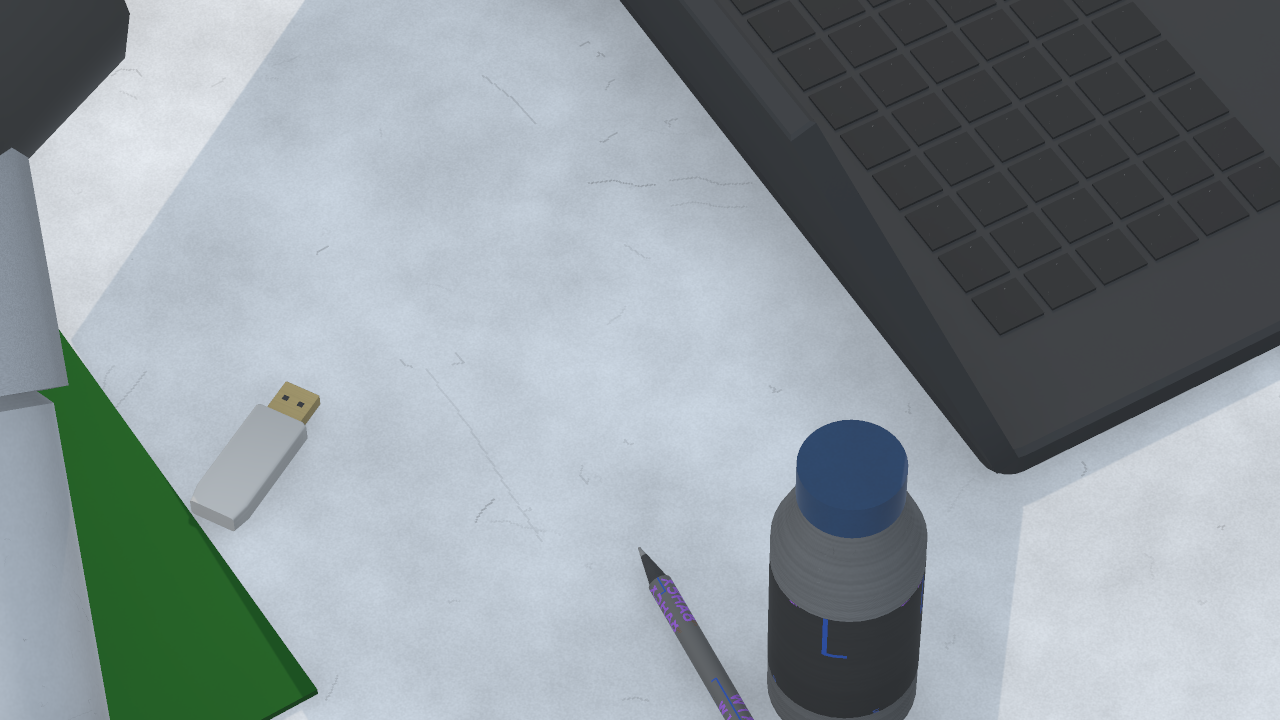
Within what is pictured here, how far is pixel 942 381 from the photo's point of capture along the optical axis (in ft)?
3.855

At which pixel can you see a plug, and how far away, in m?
(255,458), 1.236 m

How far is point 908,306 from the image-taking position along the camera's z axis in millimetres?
1137

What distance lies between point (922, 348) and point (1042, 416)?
0.093 m

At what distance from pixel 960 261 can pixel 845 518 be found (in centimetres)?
18.8

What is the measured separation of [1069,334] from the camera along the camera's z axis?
1256 millimetres

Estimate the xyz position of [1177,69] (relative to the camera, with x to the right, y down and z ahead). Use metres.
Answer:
(0.171, -0.092, 1.319)

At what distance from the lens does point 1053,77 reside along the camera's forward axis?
1.317 metres

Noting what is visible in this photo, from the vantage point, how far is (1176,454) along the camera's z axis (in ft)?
4.077

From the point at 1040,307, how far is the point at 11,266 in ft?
1.671

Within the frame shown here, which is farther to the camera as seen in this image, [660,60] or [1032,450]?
[660,60]

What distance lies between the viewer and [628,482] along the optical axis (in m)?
1.239

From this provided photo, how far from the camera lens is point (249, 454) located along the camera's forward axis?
4.059ft

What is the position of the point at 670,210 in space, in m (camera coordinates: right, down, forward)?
(0.010, -0.047, 1.303)

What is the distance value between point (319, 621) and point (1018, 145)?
0.272 metres

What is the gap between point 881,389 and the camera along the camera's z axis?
4.130 feet

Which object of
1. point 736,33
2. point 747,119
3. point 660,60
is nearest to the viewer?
point 736,33

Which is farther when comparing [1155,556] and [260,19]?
[260,19]
